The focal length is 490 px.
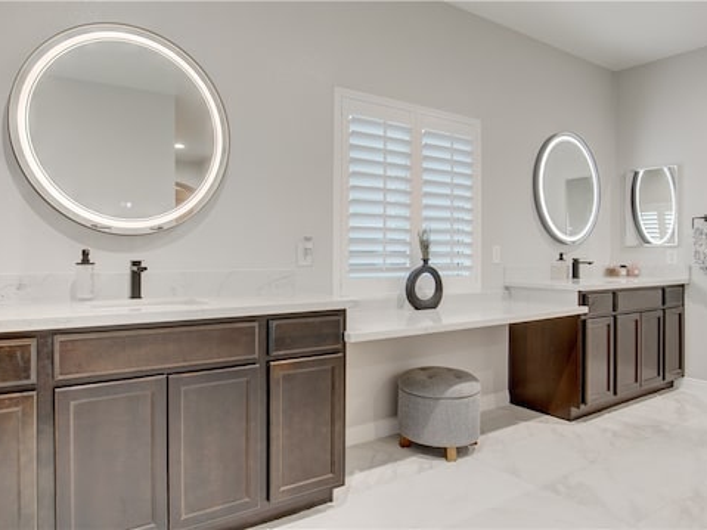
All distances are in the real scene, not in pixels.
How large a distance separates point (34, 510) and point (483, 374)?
3018mm

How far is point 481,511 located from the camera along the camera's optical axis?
2.27 m

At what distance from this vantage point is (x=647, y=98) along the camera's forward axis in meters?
4.80

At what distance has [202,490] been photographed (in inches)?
73.9

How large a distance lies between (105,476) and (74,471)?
11 centimetres

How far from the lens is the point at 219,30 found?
249 centimetres

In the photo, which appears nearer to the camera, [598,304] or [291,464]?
[291,464]

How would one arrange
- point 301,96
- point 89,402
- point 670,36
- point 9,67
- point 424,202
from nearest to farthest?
point 89,402 → point 9,67 → point 301,96 → point 424,202 → point 670,36

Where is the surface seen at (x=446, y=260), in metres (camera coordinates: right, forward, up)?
(0.64, 3.49, 0.03)

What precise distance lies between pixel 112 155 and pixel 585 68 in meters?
4.24

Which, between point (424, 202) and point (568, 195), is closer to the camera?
point (424, 202)

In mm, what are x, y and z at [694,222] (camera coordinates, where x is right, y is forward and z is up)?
(2930, 4499, 371)

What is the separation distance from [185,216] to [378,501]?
5.43 feet

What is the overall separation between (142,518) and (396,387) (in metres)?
1.82

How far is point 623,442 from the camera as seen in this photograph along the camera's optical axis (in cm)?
319

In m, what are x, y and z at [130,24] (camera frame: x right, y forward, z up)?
(-1.05, 2.23, 1.13)

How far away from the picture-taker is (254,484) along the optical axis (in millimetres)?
2008

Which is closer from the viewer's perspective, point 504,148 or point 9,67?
point 9,67

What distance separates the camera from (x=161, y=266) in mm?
2309

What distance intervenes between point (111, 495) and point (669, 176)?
5004 mm

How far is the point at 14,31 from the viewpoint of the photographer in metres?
1.96

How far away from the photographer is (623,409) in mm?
3875

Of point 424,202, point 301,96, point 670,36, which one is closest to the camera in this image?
point 301,96
